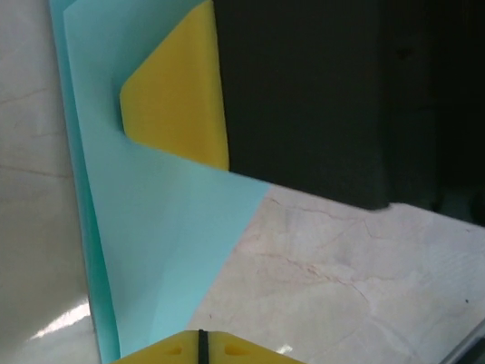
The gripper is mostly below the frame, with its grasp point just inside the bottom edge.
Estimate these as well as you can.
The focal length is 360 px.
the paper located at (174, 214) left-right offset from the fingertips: 0.4 inches left
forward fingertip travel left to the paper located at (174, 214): 1.7 inches
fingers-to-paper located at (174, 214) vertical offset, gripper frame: 0.7 inches up
